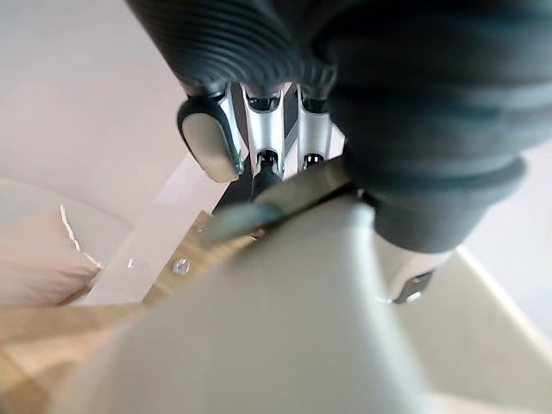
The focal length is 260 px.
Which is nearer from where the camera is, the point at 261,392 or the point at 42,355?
the point at 261,392

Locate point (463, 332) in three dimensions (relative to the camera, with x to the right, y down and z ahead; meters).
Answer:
(0.071, 0.047, 0.106)

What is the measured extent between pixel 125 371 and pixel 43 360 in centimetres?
5.1

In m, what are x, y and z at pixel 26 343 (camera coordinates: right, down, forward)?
(-0.127, 0.063, 0.127)

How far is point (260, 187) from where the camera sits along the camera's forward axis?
14.3cm

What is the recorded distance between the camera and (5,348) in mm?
125

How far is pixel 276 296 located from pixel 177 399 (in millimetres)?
49

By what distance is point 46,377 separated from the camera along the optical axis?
0.116 metres

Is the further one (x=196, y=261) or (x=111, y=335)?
(x=196, y=261)

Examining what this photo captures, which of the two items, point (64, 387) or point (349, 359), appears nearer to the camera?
point (349, 359)

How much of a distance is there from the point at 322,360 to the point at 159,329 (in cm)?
8.9

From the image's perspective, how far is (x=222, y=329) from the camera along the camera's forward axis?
0.298 ft

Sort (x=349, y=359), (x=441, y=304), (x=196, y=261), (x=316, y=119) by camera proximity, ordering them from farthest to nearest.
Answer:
(x=196, y=261) > (x=441, y=304) > (x=316, y=119) > (x=349, y=359)

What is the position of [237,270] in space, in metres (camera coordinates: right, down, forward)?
(-0.018, 0.021, 0.099)

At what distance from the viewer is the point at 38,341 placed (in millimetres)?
129

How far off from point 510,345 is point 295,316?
0.097 meters

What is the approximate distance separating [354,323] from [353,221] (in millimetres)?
27

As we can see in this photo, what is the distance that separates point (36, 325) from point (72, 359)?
41mm

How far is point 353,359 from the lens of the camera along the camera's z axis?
70mm

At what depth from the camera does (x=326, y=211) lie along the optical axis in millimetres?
78

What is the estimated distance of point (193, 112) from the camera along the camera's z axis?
0.295 ft

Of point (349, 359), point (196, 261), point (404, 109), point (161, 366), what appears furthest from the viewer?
point (196, 261)

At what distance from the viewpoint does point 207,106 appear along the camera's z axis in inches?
3.53
